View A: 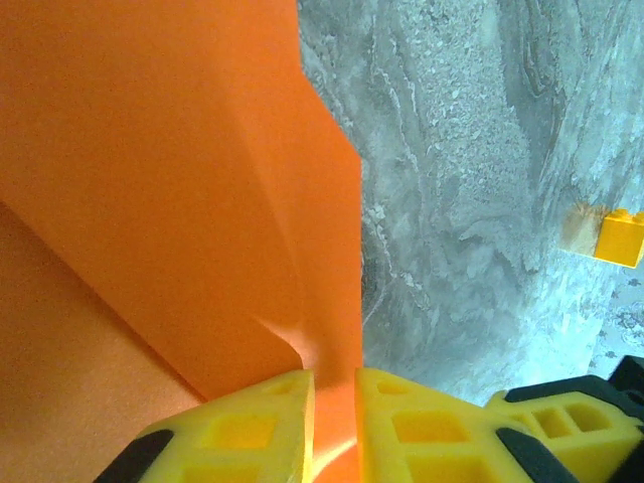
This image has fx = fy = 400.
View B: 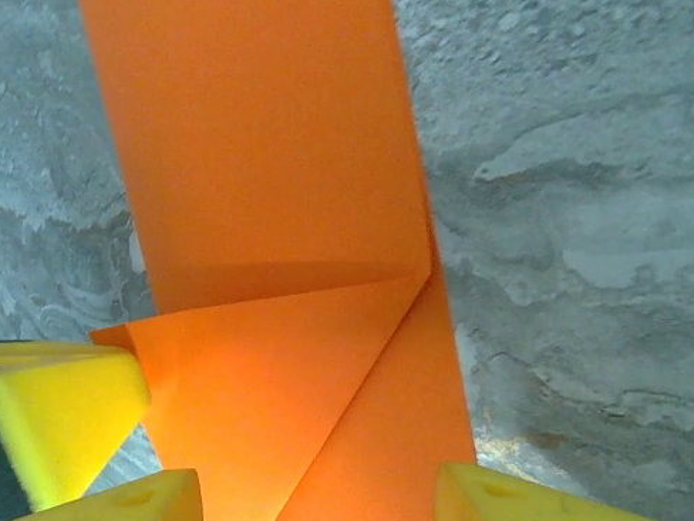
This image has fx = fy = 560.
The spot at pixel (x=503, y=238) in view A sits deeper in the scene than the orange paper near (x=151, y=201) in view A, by 13 cm.
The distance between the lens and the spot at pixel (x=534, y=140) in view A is 18 cm.
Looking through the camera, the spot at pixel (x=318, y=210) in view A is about 9 cm away.
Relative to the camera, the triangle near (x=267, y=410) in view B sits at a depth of 14 cm.
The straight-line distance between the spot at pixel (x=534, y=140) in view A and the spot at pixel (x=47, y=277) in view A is 20 cm.
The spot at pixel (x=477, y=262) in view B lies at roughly 10 cm from the camera.
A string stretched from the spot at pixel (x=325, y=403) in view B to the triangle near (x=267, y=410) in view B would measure 2 cm.
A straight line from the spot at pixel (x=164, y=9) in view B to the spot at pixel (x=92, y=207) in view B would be 7 cm long.
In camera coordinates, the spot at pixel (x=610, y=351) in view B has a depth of 9 cm.
